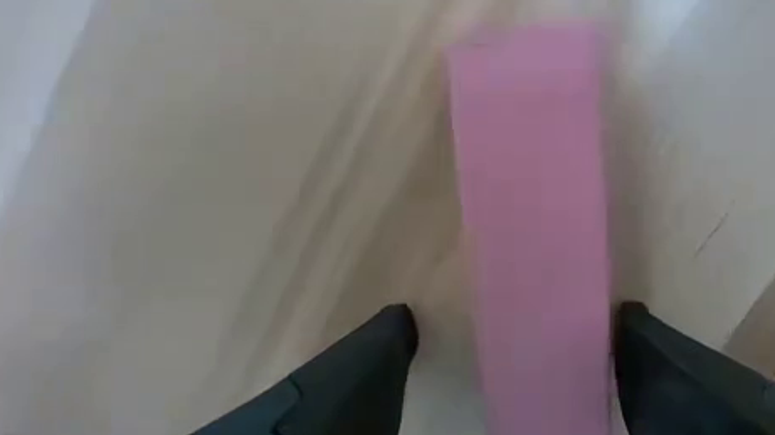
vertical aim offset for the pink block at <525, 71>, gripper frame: 5.2 centimeters up
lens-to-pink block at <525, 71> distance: 8.0 centimeters
